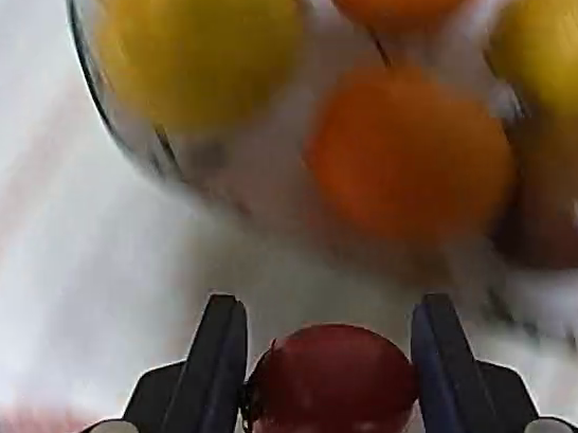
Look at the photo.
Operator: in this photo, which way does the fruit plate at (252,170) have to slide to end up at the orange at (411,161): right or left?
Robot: right
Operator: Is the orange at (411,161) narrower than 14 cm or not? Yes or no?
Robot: Yes
